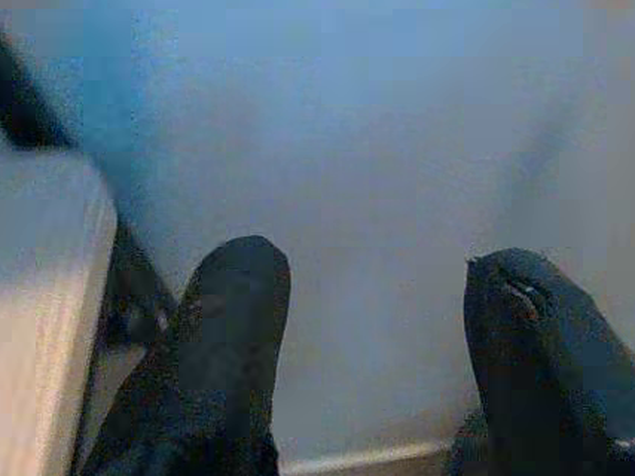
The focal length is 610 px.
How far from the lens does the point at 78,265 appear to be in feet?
0.829

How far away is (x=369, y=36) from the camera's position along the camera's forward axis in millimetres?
316

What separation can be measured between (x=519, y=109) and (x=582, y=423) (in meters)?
0.331

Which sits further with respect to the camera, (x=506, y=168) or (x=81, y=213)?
(x=506, y=168)

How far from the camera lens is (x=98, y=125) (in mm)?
346

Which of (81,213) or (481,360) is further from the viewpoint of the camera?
(81,213)

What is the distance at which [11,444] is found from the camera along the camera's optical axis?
0.207 metres

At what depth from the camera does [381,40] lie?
318mm

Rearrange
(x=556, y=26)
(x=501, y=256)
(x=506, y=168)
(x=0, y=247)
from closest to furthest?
(x=501, y=256) → (x=0, y=247) → (x=556, y=26) → (x=506, y=168)

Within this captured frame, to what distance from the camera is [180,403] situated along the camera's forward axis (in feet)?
0.205

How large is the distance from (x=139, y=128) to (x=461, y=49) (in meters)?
0.187

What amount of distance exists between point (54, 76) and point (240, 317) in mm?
291

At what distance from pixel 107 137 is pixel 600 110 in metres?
0.298

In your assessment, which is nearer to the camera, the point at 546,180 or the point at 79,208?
the point at 79,208

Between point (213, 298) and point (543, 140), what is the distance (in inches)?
13.87

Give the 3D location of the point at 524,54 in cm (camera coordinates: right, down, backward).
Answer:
(11.5, -10.2, -33.2)

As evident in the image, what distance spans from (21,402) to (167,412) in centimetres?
18.3

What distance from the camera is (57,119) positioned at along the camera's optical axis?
1.095ft

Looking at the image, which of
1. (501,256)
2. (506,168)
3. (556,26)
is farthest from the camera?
(506,168)

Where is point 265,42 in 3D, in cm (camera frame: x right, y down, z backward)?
(-2.7, -10.2, -31.3)

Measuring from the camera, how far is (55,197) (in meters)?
0.278

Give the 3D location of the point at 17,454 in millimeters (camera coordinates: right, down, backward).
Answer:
(-100, 72, -204)

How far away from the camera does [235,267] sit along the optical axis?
0.088 meters
